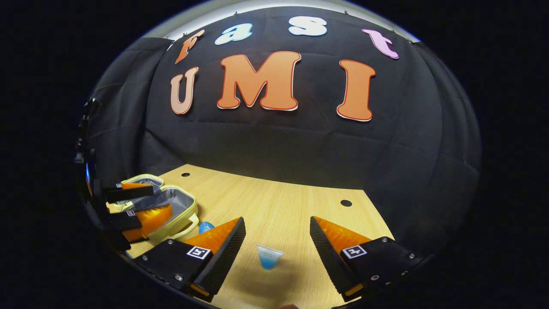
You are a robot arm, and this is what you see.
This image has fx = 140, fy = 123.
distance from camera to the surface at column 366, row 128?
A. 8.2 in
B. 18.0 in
B
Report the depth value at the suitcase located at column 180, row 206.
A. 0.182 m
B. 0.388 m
B
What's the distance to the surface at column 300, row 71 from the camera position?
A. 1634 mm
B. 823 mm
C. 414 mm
C
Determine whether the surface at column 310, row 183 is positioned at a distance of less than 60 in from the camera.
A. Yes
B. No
A
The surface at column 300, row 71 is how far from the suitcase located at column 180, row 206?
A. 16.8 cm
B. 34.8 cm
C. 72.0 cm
C
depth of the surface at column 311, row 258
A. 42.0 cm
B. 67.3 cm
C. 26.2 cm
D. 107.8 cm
C
